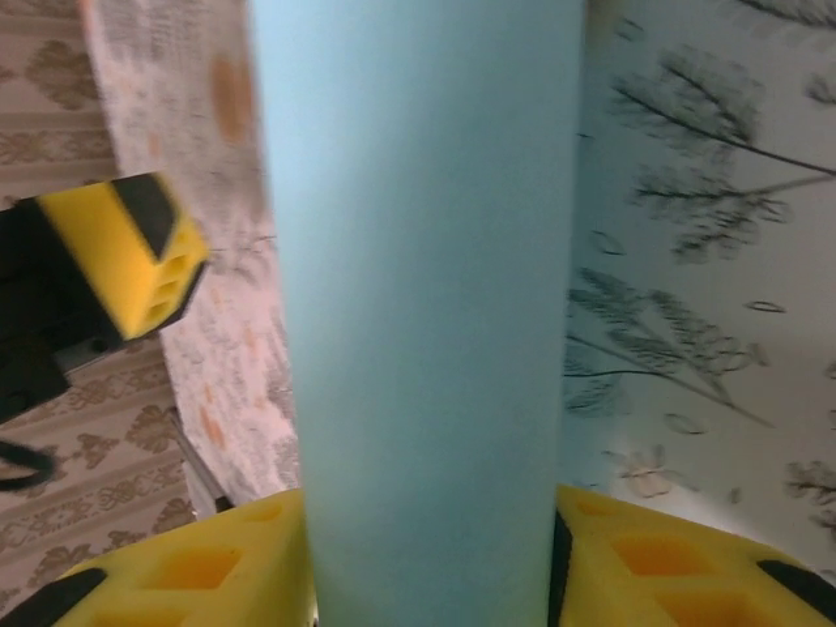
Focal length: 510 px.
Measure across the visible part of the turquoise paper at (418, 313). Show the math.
Real span ≈ 3.6 cm
Edges: (286, 313), (563, 313)
Apparent span = 563 - 286 = 277 px
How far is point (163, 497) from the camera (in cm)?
68.3
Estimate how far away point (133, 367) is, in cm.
62.9
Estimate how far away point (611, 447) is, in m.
0.109
